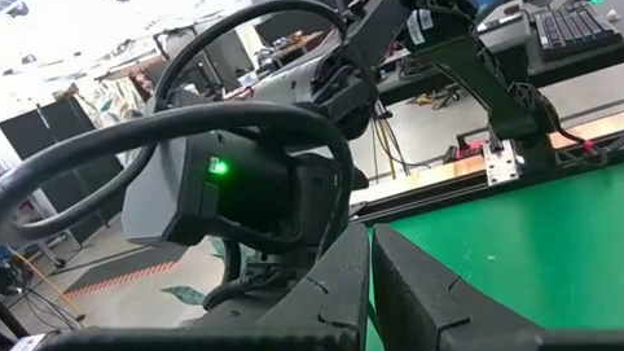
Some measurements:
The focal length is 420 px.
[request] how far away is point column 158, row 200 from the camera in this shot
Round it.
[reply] 20 centimetres
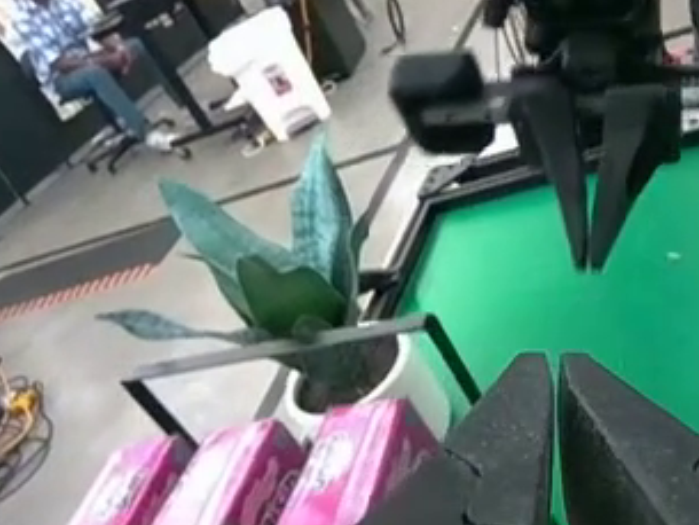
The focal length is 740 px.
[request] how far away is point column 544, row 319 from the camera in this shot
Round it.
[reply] 58 centimetres
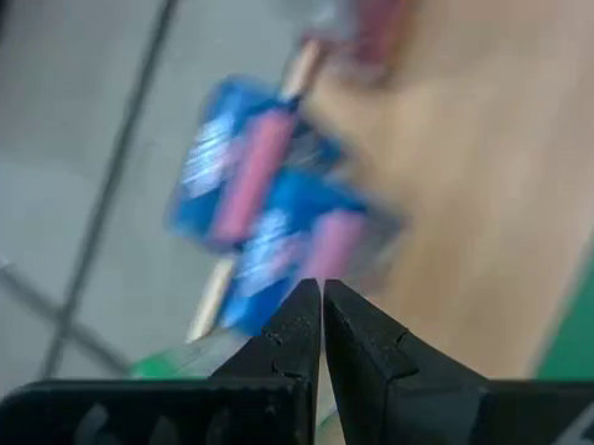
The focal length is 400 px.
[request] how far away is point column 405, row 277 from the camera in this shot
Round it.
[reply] 26 centimetres
